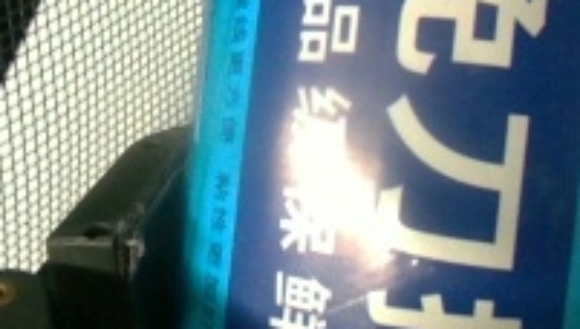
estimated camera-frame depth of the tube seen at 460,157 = 2.3 in
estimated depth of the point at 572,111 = 2.3 in
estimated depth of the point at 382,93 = 2.3 in
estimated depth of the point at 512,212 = 2.3 in
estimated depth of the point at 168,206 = 3.1 in
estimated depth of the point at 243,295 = 2.6 in
